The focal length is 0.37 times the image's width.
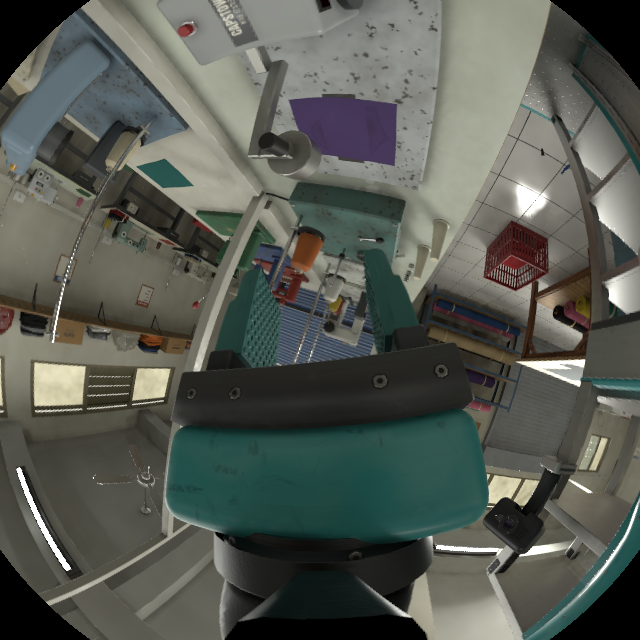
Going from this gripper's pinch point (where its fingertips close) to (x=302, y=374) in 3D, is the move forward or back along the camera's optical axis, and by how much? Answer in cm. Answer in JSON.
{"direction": "back", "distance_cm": 6.2}

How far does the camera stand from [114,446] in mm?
2220

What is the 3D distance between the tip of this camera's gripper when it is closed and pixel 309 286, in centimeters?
200.0

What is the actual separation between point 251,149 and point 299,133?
0.204ft

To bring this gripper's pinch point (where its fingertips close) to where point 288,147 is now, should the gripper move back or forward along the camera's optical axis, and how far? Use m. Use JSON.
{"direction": "forward", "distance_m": 0.085}

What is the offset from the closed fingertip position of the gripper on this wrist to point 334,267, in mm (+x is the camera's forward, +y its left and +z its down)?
(976, -70, -230)

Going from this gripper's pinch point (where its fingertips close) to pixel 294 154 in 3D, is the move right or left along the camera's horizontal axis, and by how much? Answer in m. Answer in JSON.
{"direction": "left", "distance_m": 0.029}

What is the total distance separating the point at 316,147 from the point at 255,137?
0.077 meters

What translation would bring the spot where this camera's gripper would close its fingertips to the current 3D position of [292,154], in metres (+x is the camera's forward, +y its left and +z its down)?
(0.100, 0.031, -0.174)

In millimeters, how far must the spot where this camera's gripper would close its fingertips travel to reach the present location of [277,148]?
183

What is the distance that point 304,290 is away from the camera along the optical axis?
3320mm

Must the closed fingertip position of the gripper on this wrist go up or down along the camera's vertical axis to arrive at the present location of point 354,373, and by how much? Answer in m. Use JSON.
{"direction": "down", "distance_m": 0.034}

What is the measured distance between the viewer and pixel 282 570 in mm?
28

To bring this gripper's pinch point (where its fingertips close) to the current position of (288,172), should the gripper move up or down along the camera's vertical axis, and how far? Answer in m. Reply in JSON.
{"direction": "up", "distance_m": 0.157}

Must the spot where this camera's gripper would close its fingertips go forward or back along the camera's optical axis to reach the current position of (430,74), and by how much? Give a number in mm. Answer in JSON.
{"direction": "forward", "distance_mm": 45}

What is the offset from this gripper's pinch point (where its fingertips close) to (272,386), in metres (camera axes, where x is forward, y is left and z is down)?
(-0.063, 0.013, 0.039)

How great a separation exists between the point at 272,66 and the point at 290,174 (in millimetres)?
172

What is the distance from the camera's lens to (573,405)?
249.8 cm

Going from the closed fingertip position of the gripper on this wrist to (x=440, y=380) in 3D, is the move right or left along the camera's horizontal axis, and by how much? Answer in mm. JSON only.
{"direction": "right", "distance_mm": 34}

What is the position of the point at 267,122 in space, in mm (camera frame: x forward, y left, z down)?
(214, 64, -241)
